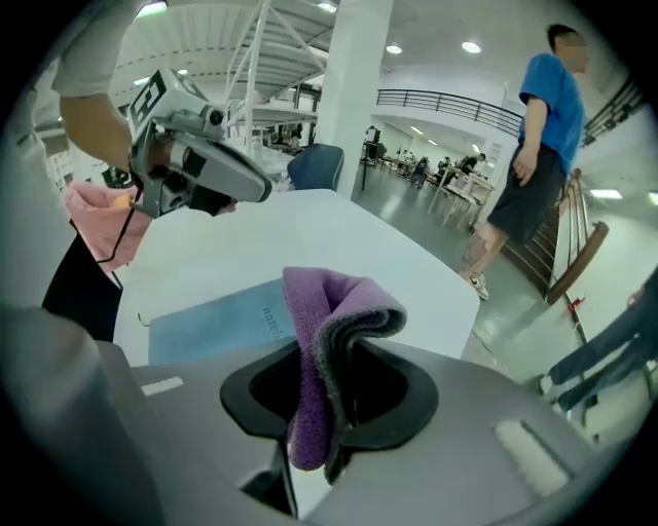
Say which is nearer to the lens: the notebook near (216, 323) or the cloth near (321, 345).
The closer one is the cloth.

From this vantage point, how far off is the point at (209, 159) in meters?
Maybe 0.102 meters.

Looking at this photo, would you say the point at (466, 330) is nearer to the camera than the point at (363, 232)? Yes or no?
yes

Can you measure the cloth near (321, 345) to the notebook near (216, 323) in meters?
Roughly 0.165 meters in a straight line.

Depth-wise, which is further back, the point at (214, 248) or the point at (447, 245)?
The point at (447, 245), I'd say.

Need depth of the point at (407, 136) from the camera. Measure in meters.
I'd estimate 3.333 meters.

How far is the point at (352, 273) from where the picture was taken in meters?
The depth is 0.273 meters.

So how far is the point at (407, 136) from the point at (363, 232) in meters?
Close to 4.875 meters.

